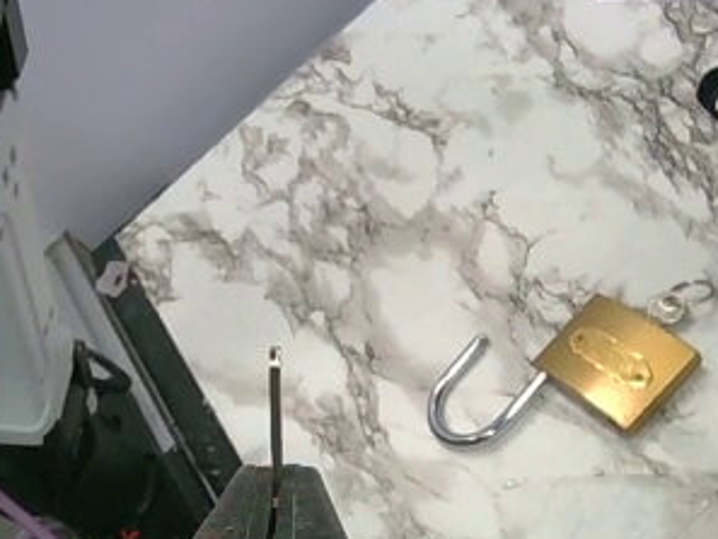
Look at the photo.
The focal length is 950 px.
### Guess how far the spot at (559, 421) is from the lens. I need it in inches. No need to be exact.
19 in

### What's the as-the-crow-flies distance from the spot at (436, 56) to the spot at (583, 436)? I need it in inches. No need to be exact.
13 in

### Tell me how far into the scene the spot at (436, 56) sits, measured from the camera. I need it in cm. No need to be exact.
69 cm

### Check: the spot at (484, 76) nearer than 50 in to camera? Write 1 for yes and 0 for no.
1

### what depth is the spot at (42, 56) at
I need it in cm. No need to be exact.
72 cm

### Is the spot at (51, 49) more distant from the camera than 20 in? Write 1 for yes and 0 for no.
1

